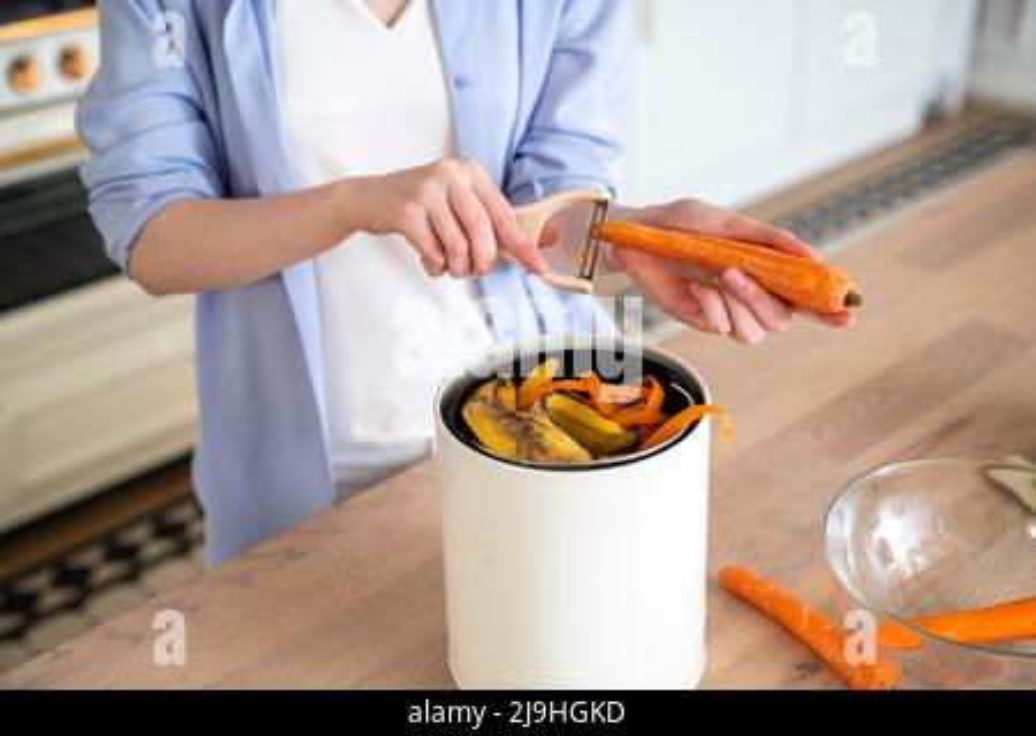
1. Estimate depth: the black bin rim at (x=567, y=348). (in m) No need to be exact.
1.2
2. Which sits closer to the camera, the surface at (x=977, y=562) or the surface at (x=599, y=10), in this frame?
surface at (x=977, y=562)
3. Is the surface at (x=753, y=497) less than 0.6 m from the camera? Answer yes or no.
No.
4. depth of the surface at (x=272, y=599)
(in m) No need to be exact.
1.3
